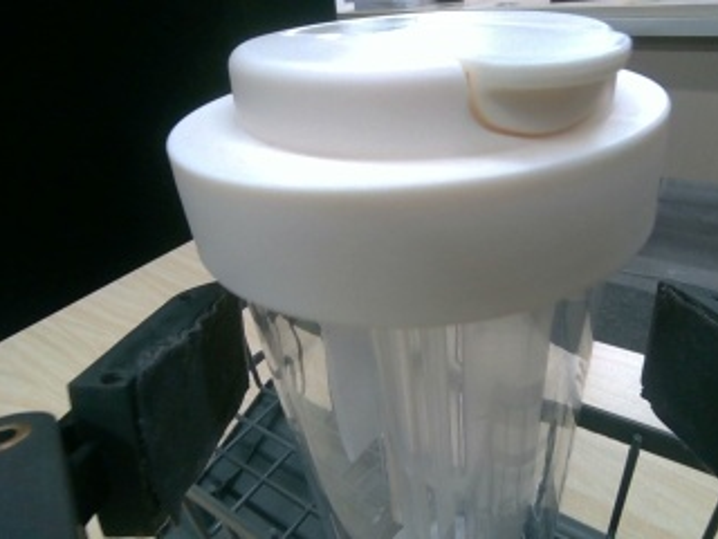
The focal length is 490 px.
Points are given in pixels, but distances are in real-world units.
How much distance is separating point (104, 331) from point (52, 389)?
66 millimetres

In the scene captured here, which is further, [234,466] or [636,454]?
[234,466]

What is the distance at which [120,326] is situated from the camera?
16.53 inches

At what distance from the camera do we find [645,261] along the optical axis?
1.501 metres

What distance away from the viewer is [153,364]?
2.69 inches

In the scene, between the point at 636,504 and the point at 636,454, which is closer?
the point at 636,454

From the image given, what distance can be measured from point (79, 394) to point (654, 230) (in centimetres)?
192.6

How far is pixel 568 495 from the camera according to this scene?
0.244 m

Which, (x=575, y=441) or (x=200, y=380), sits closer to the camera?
(x=200, y=380)

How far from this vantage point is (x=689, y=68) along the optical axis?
1136 millimetres

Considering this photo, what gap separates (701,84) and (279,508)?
139.0 cm

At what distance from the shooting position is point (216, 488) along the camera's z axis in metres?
0.252

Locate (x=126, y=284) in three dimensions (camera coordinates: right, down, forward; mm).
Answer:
(-220, 14, 482)

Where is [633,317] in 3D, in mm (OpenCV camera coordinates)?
(760, 134, 1286)

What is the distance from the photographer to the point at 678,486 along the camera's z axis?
9.29 inches

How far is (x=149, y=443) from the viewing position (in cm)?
6.8

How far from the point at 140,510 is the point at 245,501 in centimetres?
19.7

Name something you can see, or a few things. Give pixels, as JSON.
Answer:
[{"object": "cup", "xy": [418, 203]}]
